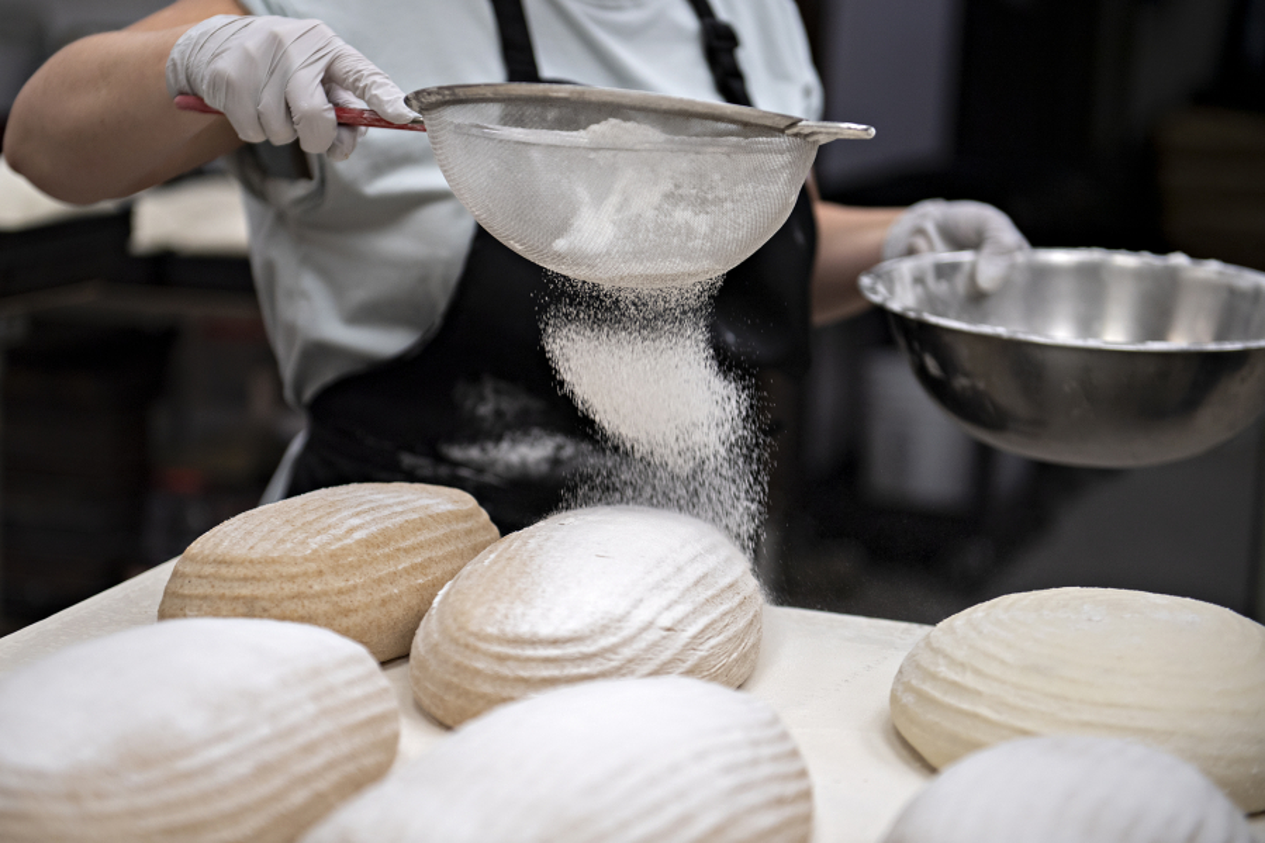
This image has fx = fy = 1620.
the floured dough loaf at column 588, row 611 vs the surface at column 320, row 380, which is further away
The more distant is the surface at column 320, row 380.
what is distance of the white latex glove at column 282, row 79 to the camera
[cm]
93.0 centimeters or so.
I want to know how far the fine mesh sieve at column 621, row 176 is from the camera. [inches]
34.8 inches, roughly.
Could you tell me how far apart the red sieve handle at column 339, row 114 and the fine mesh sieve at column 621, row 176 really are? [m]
I'd say 0.173 meters.
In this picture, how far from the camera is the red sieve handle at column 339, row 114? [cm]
It's about 92.8 centimeters away.
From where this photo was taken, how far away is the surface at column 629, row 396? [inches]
40.7 inches.
